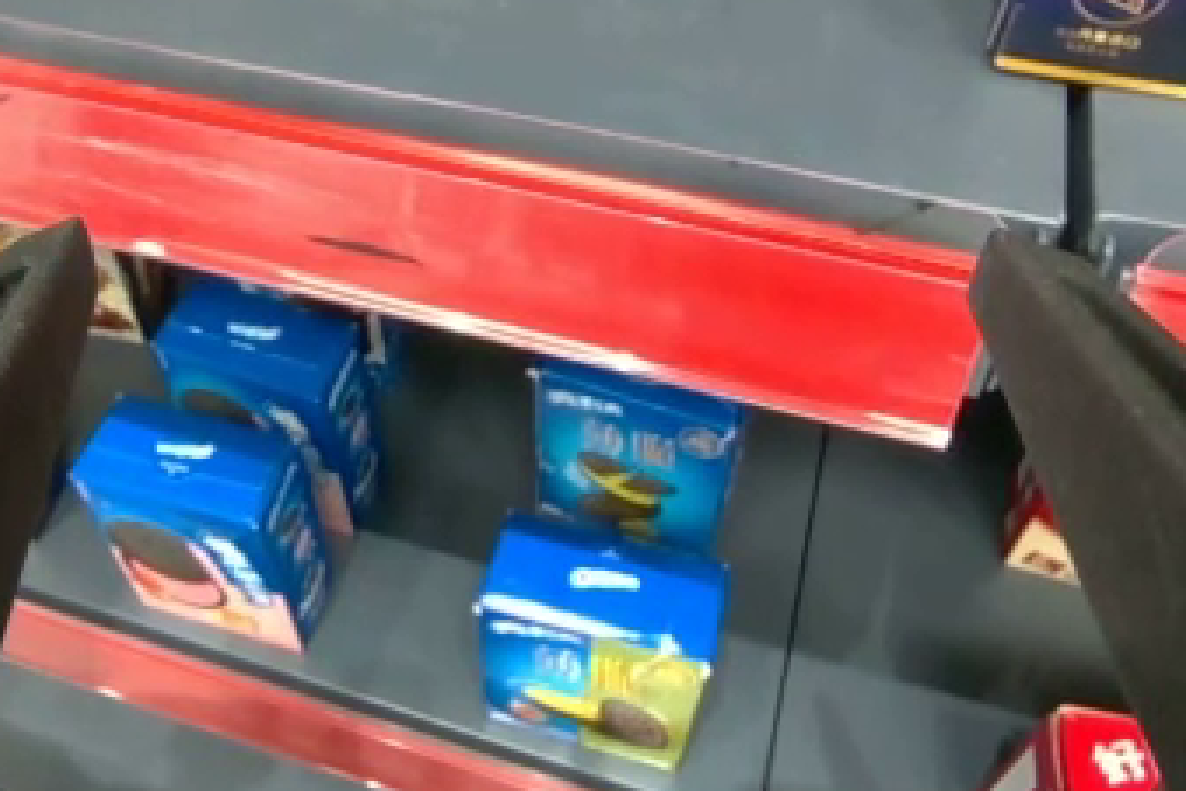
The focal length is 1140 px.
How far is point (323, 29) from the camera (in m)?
0.28
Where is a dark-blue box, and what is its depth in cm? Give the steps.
Pixel: (599, 607)
Endpoints: (477, 607), (710, 669)
Size in pixels = sqrt((710 - 477)^2 + (669 - 607)^2) = 241 px
Real size ≈ 10.3 cm
Distance = focal length * real size / size in pixels = 1140 * 10.3 / 241 = 48.7 cm
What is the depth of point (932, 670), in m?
0.59
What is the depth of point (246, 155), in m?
0.27
